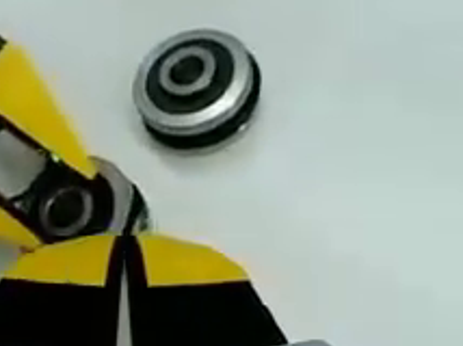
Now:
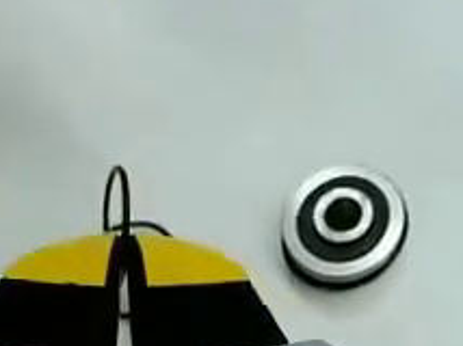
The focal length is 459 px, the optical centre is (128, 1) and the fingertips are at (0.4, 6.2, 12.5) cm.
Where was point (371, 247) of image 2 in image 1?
[215, 98]
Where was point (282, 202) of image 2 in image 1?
[136, 71]
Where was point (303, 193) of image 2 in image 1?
[154, 59]
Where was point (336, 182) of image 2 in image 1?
[183, 44]
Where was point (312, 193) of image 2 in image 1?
[161, 56]
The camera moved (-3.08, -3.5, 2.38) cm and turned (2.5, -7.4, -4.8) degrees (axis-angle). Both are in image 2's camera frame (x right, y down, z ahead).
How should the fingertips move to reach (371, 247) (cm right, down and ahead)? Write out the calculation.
In image 1: (215, 98)
Lens distortion: too large to triangulate
Depth by eye ≈ 10.9 cm
Right of the camera ≈ 7.3 cm
Down from the camera ≈ 7.4 cm
From the fingertips = (right, down, depth) - fingertips = (7.3, 7.4, 10.9) - (0.4, 6.2, 12.5) = (6.9, 1.2, -1.6) cm
If I closed now, would that point be between the fingertips? no
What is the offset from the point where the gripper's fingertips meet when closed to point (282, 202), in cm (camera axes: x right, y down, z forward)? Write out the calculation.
In image 1: (136, 71)
Lens distortion: too large to triangulate
Depth by eye ≈ 15.3 cm
Right of the camera ≈ 5.8 cm
Down from the camera ≈ 7.5 cm
From the fingertips = (right, down, depth) - fingertips = (5.8, 7.5, 15.3) - (0.4, 6.2, 12.5) = (5.4, 1.3, 2.8) cm
If I closed now, would that point be between the fingertips? no
